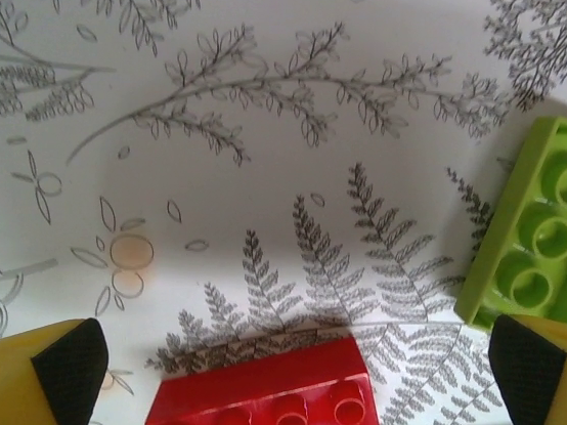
Sweeping a ruler's edge top-to-bottom across the picture, which object does it meet first, the red brick at (266, 398) or the lime green brick at (547, 236)? Answer: the lime green brick
If a robot misplaced the lime green brick at (547, 236) onto the red brick at (266, 398)'s location, which direction in the image fixes it, right or left? Answer: right
Counting items across the picture from one side, which side, left or right, should you count from for the red brick at (266, 398) to be counted before the lime green brick at (547, 236)? Answer: left
